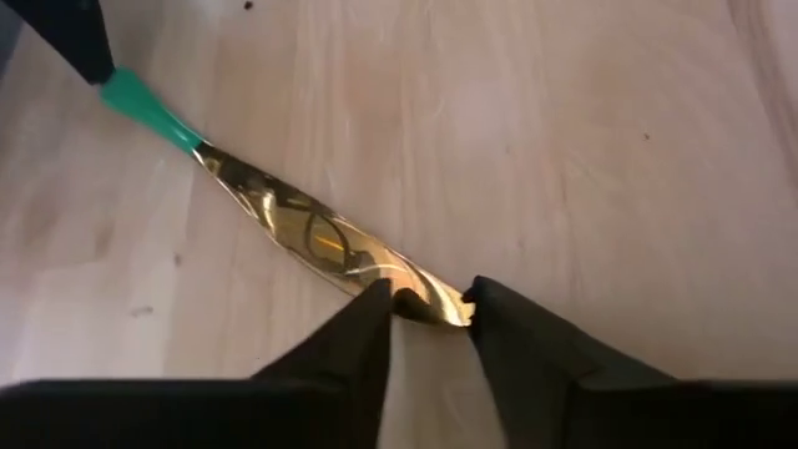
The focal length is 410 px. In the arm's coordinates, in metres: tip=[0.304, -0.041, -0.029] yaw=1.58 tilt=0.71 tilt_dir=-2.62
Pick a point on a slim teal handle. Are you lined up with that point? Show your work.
Slim teal handle: at (137, 100)
Where the gripper would land if lowered vertically: (439, 298)
Gap right in the picture ~ -0.111 m
Gap up in the picture ~ 0.077 m
Picture right, in the arm's axes = (cos(yaw), sin(yaw)) = (cos(1.58), sin(1.58)) = (-0.009, 1.000)
Picture up, in the arm's axes = (-sin(yaw), cos(yaw)) = (-1.000, -0.009)
Move = gap right * picture right + gap up * picture up = -0.111 * (-0.009, 1.000) + 0.077 * (-1.000, -0.009) = (-0.076, -0.112) m
Goal = tip + move = (0.304, -0.041) + (-0.076, -0.112) = (0.228, -0.153) m
Length of the move = sqrt((-0.076)**2 + (-0.112)**2) = 0.135 m
Lined up (within 0.02 m)? 0.135 >= 0.02, so no
